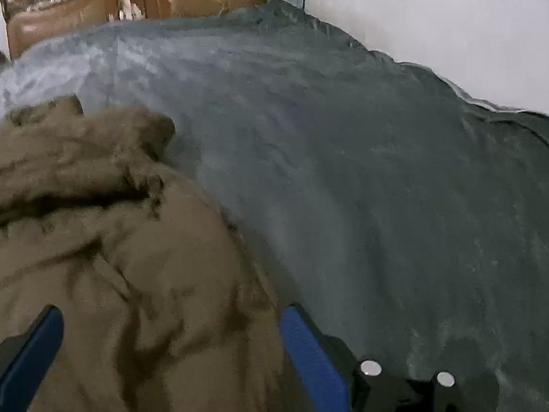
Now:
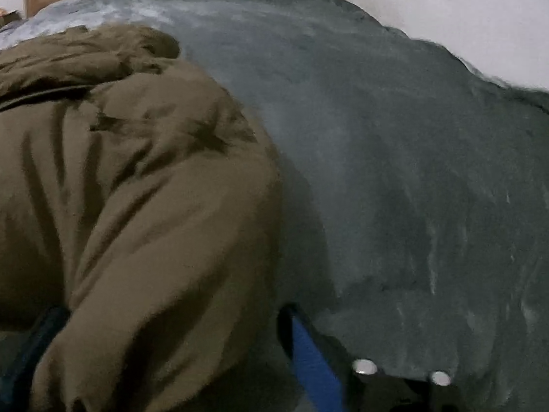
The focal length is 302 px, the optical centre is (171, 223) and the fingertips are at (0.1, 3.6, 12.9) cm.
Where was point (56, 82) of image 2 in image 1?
[60, 197]
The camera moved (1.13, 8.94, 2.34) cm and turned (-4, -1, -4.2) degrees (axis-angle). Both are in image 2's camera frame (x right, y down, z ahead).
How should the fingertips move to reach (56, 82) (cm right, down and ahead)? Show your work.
Same point in image 1: (60, 197)
Lens distortion: too large to triangulate
Depth by eye ≈ 27.0 cm
Right of the camera ≈ -11.8 cm
Down from the camera ≈ -14.4 cm
Offset = (right, down, depth) − fingertips = (-11.8, -14.4, 27.0) − (0.1, 3.6, 12.9) = (-11.9, -18.0, 14.1) cm
Is that point where the fingertips would close? no
